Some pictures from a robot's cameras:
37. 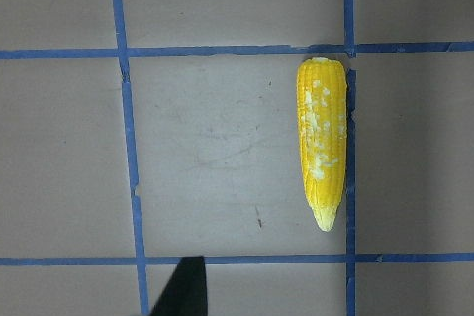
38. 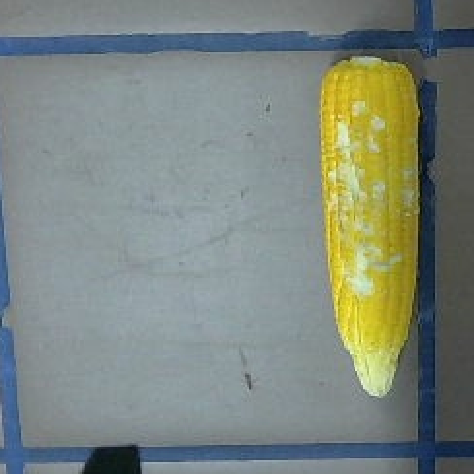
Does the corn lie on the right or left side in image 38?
Right.
